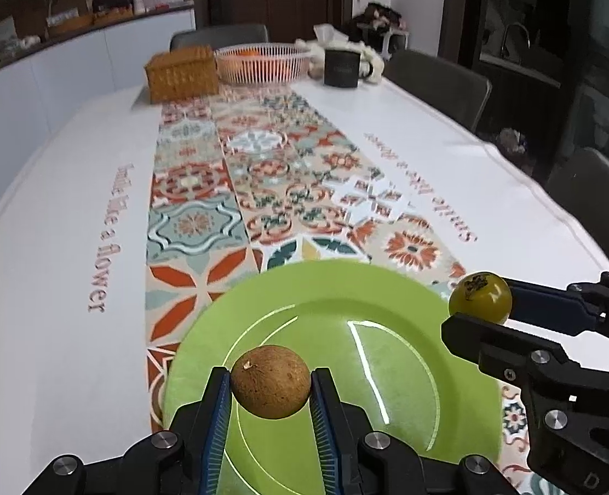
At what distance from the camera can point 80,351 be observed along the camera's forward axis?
0.21 metres

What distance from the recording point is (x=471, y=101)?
0.63 metres

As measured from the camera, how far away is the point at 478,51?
1.48 metres

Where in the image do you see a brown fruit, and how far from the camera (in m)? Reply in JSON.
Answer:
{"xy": [270, 381], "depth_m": 0.095}

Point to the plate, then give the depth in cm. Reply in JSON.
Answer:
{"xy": [411, 336], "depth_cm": 23.1}

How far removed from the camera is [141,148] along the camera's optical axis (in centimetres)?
47.6

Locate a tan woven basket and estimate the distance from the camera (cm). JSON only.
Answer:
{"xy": [181, 73], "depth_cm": 63.1}

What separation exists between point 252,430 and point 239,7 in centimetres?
229.3

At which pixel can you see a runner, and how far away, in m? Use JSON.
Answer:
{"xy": [208, 205], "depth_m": 0.356}

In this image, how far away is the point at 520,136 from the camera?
1.86 metres

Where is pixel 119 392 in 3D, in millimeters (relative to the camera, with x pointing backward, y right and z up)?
(-191, -128, -98)

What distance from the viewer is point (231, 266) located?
0.29m

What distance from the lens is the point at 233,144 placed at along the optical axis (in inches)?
18.72

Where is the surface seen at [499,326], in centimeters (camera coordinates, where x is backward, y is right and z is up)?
(-10.6, 7.2, -2.6)

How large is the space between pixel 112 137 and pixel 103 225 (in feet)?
0.98

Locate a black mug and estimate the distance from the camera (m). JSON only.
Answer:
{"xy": [343, 66], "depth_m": 0.711}

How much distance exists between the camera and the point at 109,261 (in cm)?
28.7

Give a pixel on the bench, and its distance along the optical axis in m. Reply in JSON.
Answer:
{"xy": [44, 271], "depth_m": 0.274}

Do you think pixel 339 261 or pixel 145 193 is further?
pixel 145 193

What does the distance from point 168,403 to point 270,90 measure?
0.70m

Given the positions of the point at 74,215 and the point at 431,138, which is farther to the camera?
the point at 431,138

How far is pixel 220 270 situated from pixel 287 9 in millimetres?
2221
